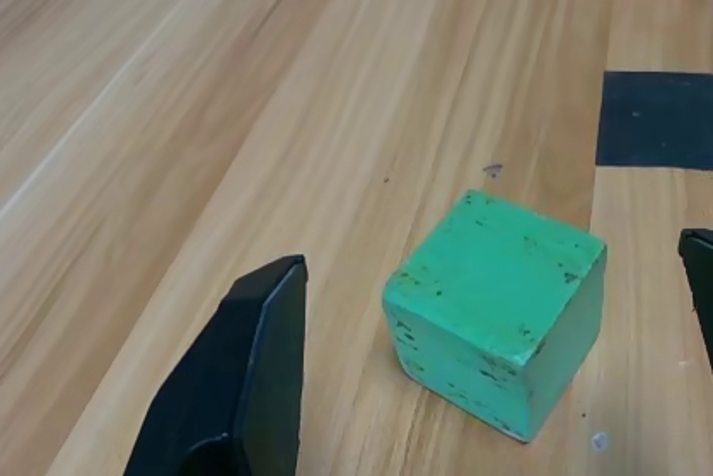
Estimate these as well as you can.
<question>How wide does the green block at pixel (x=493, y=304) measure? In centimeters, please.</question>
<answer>5.6 cm.</answer>
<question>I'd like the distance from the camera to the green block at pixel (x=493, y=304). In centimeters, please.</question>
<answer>16.2 cm.</answer>
